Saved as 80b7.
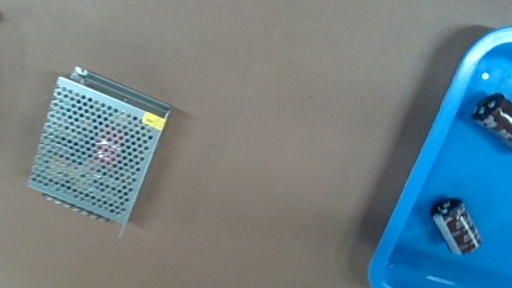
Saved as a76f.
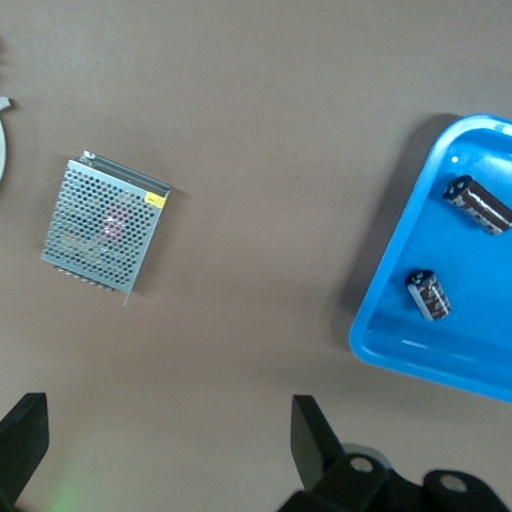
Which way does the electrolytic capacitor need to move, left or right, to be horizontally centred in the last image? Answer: left
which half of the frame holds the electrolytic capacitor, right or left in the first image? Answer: right
